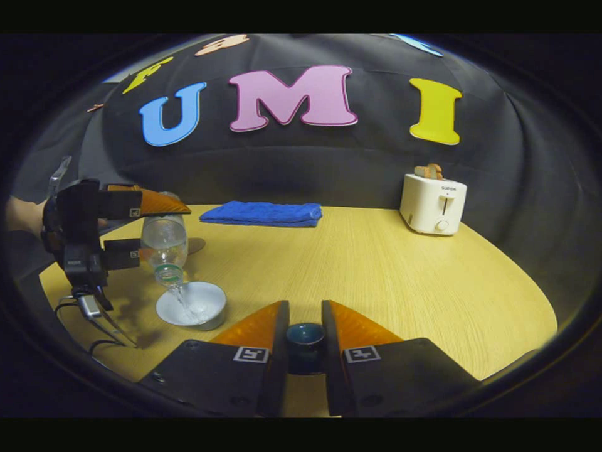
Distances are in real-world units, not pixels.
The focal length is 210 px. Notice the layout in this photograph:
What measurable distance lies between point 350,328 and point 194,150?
737 millimetres

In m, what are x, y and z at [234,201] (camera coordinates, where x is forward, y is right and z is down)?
(0.692, -0.241, -0.102)

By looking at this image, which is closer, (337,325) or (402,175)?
(337,325)

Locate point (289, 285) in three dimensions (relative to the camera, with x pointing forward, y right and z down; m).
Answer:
(0.296, -0.018, 0.105)

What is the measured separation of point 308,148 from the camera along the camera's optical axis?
55.6 centimetres

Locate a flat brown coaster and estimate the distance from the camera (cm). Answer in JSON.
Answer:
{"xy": [195, 244], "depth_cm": 44.1}

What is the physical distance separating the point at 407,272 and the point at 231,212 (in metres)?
0.514

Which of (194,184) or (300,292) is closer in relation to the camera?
(300,292)

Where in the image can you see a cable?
(90,314)

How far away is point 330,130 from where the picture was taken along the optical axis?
1.695 ft

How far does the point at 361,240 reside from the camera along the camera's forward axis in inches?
17.06

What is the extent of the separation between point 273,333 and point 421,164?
0.640 metres

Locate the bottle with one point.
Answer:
(165, 242)

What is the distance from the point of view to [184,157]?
60.7 centimetres

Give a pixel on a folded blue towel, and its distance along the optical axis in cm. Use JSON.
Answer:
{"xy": [262, 213], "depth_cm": 57.1}

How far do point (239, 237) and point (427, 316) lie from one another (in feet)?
1.414

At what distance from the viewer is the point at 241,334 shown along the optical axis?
0.088 m

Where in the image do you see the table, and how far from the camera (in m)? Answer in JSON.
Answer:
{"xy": [404, 282], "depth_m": 0.279}

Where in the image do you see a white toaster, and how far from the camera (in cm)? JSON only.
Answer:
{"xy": [433, 204], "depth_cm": 39.4}

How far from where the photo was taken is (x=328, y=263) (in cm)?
35.1

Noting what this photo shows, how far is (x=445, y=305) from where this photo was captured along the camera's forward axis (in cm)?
21.0

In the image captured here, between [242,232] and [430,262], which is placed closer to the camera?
[430,262]

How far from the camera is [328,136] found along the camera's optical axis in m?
0.527
